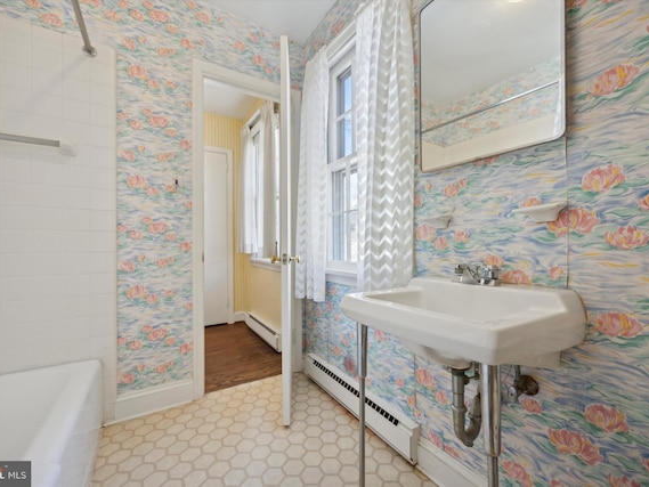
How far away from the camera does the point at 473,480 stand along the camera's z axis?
1.06 meters

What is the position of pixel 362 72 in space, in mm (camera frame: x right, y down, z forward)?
(190, -877, 1440)

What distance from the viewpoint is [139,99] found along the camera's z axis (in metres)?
1.62

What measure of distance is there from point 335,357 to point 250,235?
174 cm

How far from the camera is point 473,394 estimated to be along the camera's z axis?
108 cm

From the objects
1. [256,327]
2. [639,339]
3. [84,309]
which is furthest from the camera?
[256,327]

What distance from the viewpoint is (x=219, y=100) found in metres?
2.93

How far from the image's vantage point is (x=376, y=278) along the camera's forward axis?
1.36m

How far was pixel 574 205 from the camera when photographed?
32.4 inches

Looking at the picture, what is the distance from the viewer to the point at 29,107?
4.41 feet

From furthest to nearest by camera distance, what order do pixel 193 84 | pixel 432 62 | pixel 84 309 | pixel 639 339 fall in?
pixel 193 84 → pixel 84 309 → pixel 432 62 → pixel 639 339

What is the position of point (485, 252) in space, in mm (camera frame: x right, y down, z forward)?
(582, 34, 1033)

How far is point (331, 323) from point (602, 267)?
1403 mm

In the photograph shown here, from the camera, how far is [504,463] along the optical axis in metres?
0.99

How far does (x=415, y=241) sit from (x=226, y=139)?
2920mm

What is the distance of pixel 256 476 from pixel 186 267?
3.87ft

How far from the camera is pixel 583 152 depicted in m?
0.81

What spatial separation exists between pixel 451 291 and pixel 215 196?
3006mm

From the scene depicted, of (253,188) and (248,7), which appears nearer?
(248,7)

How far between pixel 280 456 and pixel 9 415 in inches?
45.8

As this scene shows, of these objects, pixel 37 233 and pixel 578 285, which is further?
pixel 37 233

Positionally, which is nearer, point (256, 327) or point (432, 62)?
point (432, 62)

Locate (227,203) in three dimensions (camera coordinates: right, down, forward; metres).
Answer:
(-1.20, -0.49, 3.41)
